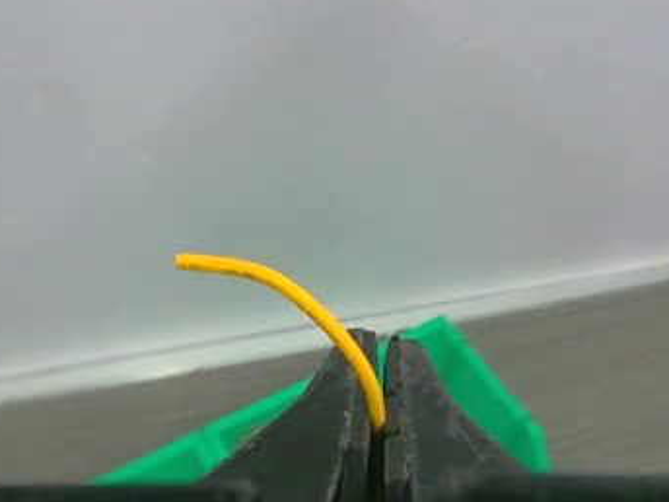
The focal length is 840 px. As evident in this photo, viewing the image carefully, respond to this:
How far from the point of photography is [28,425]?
0.75 metres

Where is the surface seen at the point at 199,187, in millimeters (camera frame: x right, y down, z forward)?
(-106, -50, 676)

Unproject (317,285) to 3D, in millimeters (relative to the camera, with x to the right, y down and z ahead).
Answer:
(-14, 33, 813)

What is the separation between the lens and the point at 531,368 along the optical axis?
0.84 metres

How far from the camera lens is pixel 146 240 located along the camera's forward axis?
706 millimetres

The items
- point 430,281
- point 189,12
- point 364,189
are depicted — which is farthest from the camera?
point 430,281

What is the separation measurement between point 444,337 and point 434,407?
26.23 inches

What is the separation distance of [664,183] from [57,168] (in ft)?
1.91

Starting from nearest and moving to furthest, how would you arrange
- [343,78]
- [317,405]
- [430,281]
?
[317,405] → [343,78] → [430,281]

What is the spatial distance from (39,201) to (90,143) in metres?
0.07

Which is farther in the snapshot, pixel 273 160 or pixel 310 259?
pixel 310 259

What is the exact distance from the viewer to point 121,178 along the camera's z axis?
648 millimetres

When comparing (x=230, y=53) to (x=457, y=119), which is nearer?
(x=230, y=53)

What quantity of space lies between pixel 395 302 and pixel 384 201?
0.518ft

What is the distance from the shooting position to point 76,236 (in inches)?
26.84

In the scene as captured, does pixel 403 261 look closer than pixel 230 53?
No

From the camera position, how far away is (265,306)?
32.10 inches

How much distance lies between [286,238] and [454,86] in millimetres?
200

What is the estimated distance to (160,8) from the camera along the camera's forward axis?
55.1 cm

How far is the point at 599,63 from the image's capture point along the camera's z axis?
693mm

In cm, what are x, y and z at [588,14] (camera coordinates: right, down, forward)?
(20.0, -18.6, 64.8)

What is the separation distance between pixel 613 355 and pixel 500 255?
15.7 cm

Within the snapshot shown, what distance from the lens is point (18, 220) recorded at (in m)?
0.65
